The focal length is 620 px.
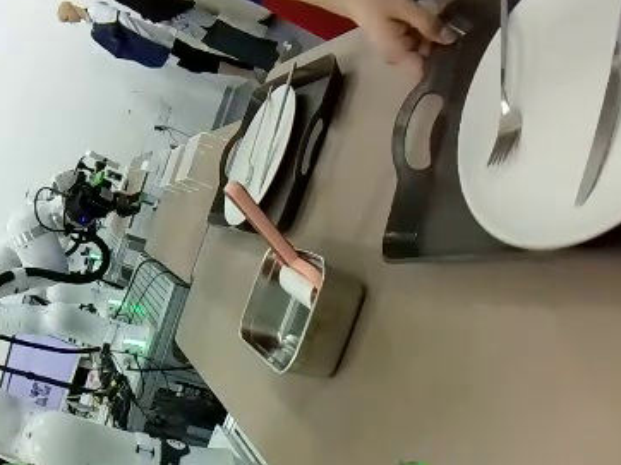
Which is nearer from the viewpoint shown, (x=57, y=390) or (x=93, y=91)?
(x=57, y=390)

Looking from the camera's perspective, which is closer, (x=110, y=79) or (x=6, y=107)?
(x=6, y=107)

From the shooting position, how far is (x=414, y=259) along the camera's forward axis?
0.56 meters

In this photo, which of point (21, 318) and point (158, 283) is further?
point (158, 283)

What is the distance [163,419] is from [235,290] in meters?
1.37

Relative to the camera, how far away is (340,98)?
873 mm

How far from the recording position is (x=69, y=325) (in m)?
2.06

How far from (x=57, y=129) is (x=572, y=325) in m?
4.54

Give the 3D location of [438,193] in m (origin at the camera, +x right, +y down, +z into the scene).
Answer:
(0.121, -0.039, 0.581)

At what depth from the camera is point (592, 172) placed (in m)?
0.40

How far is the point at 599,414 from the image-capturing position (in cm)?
33.9

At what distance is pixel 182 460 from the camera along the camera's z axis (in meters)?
1.03

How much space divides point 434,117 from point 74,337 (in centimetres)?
181.2

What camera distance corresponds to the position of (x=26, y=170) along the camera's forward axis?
4281 mm

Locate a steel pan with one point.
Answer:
(299,320)

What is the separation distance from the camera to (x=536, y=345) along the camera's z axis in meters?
0.41

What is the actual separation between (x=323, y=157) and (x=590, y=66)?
0.47 metres

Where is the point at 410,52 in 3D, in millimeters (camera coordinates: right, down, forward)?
(113, -199, 664)
